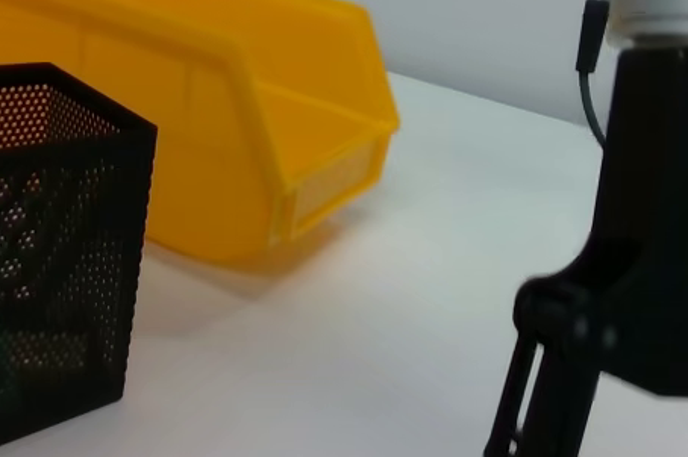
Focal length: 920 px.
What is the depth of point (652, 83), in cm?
23.1
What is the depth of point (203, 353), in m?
0.383
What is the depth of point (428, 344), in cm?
42.6
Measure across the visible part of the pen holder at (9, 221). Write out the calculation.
True span ≈ 13.1 cm
Opposite edges: (12, 67), (12, 439)
Span in pixels = 439 − 67 = 372 px
